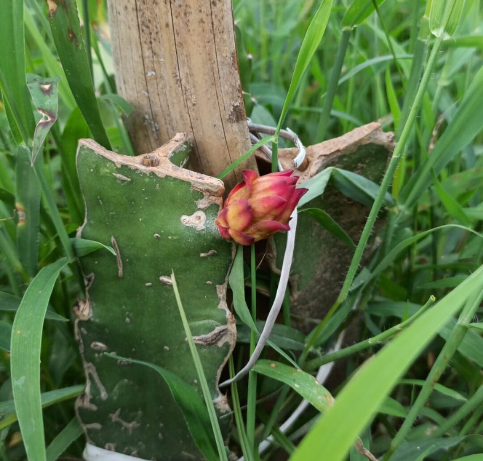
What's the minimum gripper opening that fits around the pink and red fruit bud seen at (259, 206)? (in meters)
I'd estimate 0.032 m.
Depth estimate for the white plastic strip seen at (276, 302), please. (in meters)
It's roughly 0.365 m from the lens.
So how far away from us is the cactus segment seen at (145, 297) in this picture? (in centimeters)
Roughly 38.9 cm.
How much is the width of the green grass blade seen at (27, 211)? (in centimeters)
My estimate is 1.2 cm.
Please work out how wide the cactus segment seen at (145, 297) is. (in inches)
Around 3.0 in, I'd say.
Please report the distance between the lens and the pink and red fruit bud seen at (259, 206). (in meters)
Roughly 0.349 m.
